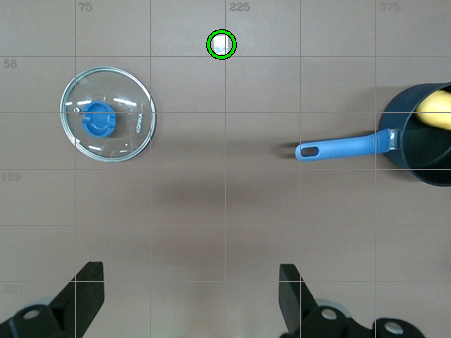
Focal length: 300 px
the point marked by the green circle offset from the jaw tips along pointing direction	367 mm
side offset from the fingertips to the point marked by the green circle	right: 26 mm
